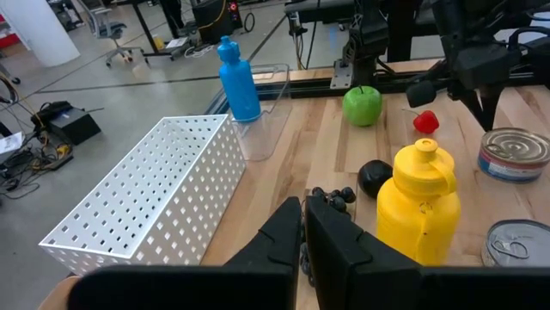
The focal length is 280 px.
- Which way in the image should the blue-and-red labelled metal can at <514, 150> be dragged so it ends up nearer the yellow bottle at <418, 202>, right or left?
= left
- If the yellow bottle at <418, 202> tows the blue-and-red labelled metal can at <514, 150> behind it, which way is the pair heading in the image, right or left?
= left
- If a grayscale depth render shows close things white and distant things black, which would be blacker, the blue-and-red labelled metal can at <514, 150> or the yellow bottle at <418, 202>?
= the blue-and-red labelled metal can
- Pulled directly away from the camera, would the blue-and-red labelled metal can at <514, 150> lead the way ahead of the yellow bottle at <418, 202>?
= yes
